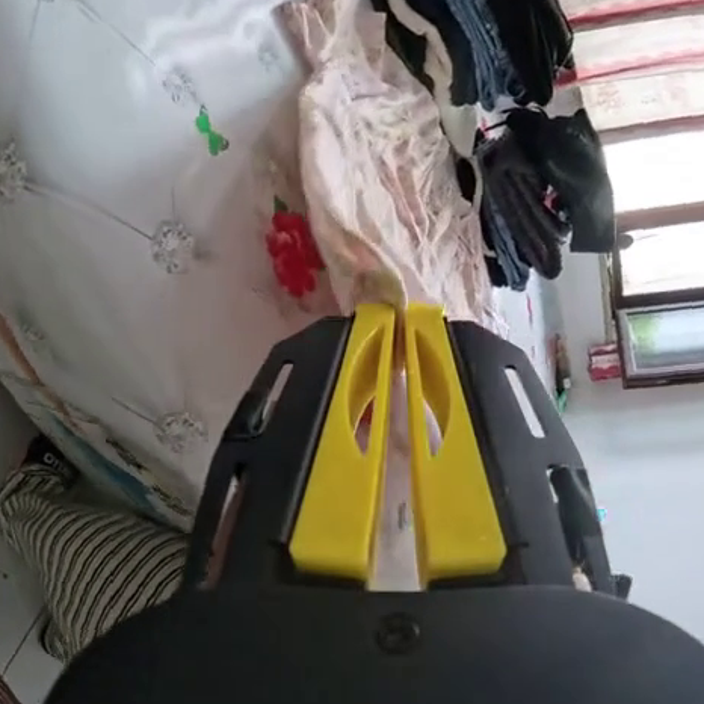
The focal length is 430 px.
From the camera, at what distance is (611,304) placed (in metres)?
2.460

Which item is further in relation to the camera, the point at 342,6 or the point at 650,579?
the point at 650,579

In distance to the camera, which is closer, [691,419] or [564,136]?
[564,136]

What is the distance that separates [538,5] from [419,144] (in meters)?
0.344

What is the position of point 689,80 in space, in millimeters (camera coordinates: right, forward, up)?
(1529, 1282, 1217)

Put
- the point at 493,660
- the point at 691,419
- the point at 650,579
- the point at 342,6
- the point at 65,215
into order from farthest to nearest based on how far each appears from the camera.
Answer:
the point at 691,419 → the point at 650,579 → the point at 342,6 → the point at 65,215 → the point at 493,660

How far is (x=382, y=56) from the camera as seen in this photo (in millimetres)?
621

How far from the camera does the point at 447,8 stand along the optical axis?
0.577 metres

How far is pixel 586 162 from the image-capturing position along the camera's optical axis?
84.6cm

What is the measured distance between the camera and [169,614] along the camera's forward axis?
2.11 inches

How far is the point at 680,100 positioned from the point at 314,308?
2.130 m

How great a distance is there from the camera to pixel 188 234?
29.1 cm

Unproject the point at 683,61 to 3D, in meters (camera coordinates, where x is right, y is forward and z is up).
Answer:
(1.461, 1.226, 1.276)

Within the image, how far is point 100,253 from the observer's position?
0.773ft

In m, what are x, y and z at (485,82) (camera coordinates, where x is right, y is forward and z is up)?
(0.253, 0.696, 0.524)

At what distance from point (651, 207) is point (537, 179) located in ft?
5.983

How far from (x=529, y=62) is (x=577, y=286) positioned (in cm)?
198.8

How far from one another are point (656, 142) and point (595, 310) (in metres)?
1.092

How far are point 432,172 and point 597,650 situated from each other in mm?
834

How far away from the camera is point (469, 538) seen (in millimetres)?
66

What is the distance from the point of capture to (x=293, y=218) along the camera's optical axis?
41.2 cm

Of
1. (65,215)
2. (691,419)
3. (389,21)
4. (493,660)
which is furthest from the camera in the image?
(691,419)

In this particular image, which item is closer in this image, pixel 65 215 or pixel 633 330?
pixel 65 215
